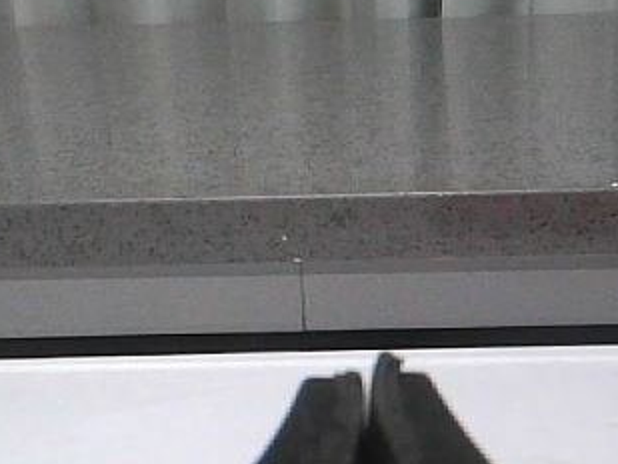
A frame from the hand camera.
(1) For this image, determine the depth of pixel (293, 291). (in centimetres) Leave out the unit.
Solution: 58.0
(2) Which lies at a shorter distance from the camera: pixel (249, 15) or pixel (617, 223)?
Solution: pixel (617, 223)
(3) What is the true 3D distance from pixel (249, 15) to pixel (119, 397) in centimetres? Leave out the unit.
Solution: 64.7
(4) I'd like to know the distance between pixel (7, 245) and pixel (459, 335). (in centimetres) Leave out the unit.
Solution: 26.9
(5) Would you say pixel (7, 245) sits under 40 cm away from the camera? Return a boolean.
Solution: false
